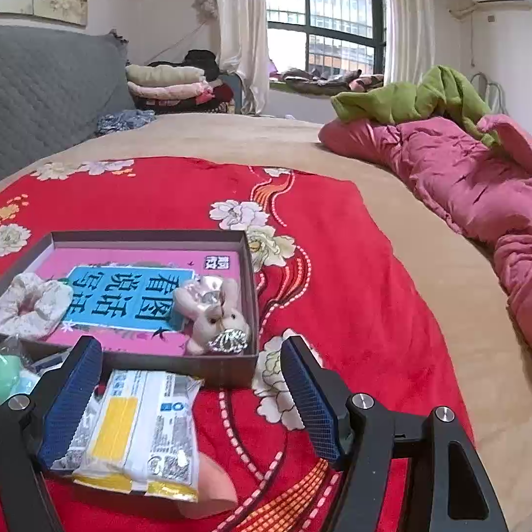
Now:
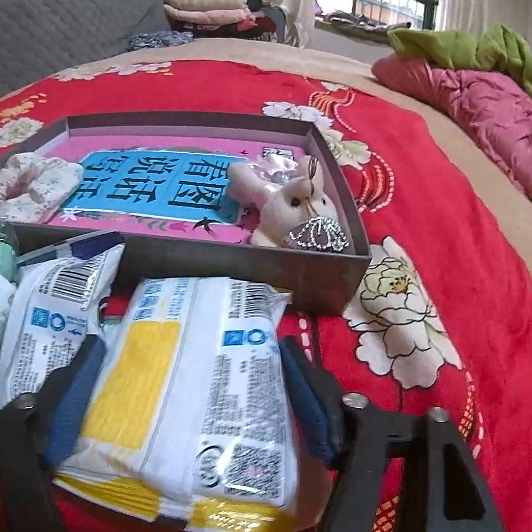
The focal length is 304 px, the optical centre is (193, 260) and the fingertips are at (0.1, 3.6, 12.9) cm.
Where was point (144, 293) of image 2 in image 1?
[115, 379]
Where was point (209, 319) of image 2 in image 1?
[153, 397]
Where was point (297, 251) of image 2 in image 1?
[208, 356]
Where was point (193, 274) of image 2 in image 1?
[145, 369]
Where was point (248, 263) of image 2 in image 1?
[179, 364]
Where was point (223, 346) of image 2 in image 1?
[160, 411]
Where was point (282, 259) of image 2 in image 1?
[199, 361]
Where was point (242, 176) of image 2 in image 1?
[182, 299]
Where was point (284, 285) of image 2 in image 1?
[201, 375]
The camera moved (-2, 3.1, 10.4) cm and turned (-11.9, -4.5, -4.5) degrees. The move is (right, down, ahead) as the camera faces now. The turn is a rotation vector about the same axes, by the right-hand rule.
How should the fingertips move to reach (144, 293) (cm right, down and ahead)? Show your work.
Match in image 1: (115, 379)
Lens distortion: too large to triangulate
Depth by eye ~ 13.5 cm
Right of the camera = (x - centre x) * depth / focal length = (144 - 193) * 13.5 / 304 = -2.2 cm
Down from the camera = (y - centre y) * depth / focal length = (293 - 260) * 13.5 / 304 = 1.5 cm
Offset = (right, down, depth) - fingertips = (-2.2, 1.5, 13.5) - (0.1, 3.6, 12.9) = (-2.3, -2.1, 0.6) cm
Would closing now pinch that exact spot? no
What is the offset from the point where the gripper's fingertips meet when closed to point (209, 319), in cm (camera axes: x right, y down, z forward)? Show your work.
Match in image 1: (153, 397)
Lens distortion: too large to triangulate
Depth by eye ~ 11.6 cm
Right of the camera = (x - centre x) * depth / focal length = (209 - 193) * 11.6 / 304 = 0.6 cm
Down from the camera = (y - centre y) * depth / focal length = (319 - 260) * 11.6 / 304 = 2.3 cm
Offset = (right, down, depth) - fingertips = (0.6, 2.3, 11.6) - (0.1, 3.6, 12.9) = (0.5, -1.3, -1.3) cm
Would closing now pinch that exact spot? maybe
